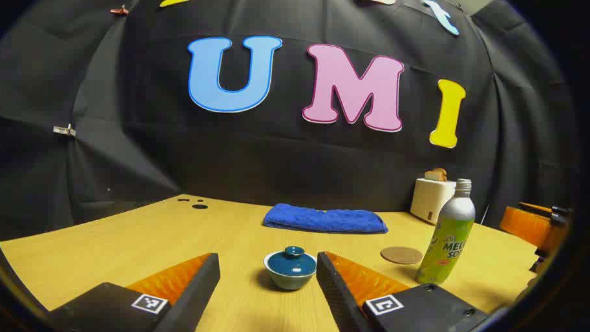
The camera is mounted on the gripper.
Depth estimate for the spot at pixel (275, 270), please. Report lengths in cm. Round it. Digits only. 23
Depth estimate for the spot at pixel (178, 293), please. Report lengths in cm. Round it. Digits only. 7
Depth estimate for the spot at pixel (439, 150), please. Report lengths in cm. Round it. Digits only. 72
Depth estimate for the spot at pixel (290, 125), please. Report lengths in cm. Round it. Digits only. 67
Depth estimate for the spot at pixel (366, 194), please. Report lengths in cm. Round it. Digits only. 74
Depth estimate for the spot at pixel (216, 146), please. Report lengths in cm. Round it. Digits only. 67
